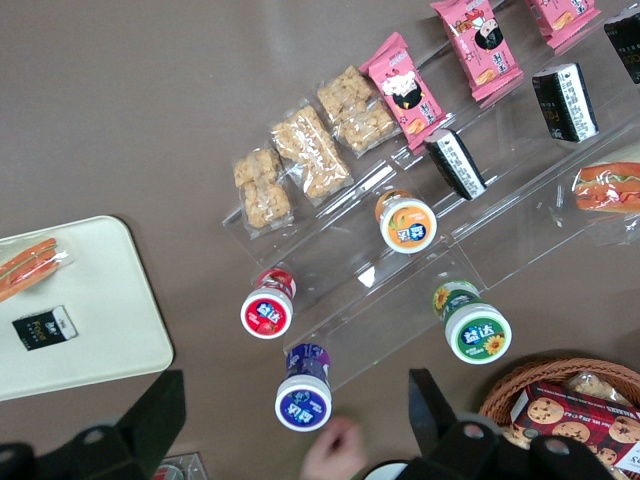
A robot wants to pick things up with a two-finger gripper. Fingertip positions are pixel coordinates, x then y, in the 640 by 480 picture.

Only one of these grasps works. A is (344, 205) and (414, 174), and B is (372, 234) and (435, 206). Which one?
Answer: B

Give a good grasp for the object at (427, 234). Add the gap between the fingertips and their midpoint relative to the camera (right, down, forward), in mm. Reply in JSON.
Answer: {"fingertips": [[375, 241], [434, 199]], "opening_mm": 76, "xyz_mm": [85, -21, 411]}

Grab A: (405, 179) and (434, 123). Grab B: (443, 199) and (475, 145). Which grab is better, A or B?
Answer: B

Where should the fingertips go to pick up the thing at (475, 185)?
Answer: [[430, 176], [472, 150]]

